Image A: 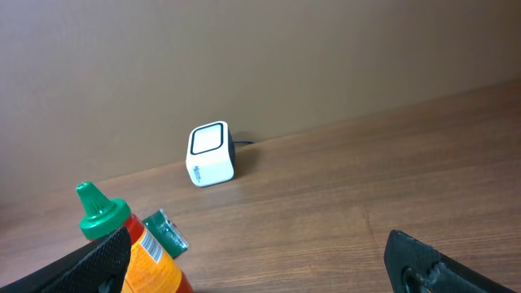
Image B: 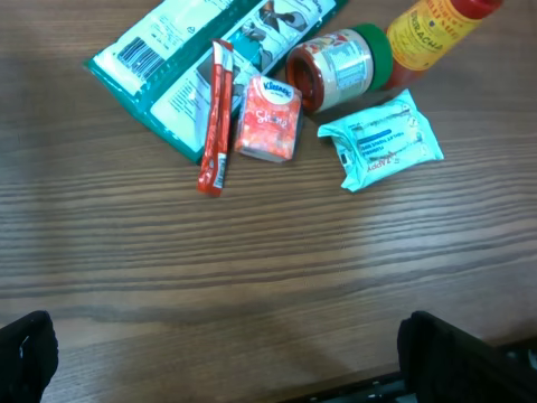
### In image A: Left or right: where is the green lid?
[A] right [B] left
B

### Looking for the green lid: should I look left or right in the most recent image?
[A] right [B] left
A

